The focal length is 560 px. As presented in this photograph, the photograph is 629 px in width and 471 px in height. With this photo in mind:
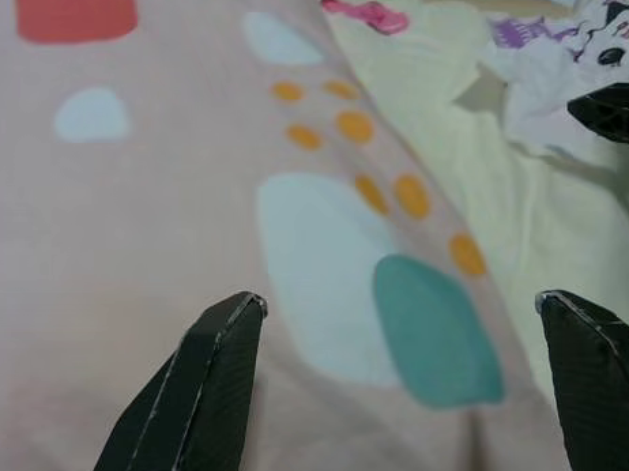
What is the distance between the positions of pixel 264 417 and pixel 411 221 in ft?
0.28

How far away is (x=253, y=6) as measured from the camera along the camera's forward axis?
0.26 meters

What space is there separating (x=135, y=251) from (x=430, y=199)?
0.11 metres

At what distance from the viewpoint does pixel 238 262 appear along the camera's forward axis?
15.6 cm

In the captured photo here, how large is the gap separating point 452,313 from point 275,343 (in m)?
0.06

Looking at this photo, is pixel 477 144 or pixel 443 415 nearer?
pixel 443 415

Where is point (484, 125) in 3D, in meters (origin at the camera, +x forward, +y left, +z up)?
(0.324, -0.101, 0.065)

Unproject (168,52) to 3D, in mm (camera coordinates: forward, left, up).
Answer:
(212, 54, 68)

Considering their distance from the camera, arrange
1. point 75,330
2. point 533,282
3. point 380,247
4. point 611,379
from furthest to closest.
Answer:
point 533,282 → point 380,247 → point 75,330 → point 611,379

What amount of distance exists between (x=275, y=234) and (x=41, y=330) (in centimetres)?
6.4

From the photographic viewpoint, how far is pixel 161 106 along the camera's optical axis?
18.9cm

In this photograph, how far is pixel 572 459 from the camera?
9.0cm

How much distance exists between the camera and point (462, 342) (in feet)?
0.54

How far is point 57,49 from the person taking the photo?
205 millimetres

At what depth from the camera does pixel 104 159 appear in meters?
0.17

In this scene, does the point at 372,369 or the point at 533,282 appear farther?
the point at 533,282

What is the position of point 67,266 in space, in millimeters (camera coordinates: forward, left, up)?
(148, 63, -8)

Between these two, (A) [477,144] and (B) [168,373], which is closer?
(B) [168,373]

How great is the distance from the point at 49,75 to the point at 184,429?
0.529 feet

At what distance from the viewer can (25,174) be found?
16.6 centimetres

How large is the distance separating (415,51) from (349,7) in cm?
7.8

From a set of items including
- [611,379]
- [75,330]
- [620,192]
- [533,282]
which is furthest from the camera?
[620,192]

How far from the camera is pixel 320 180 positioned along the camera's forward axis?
18.2 centimetres
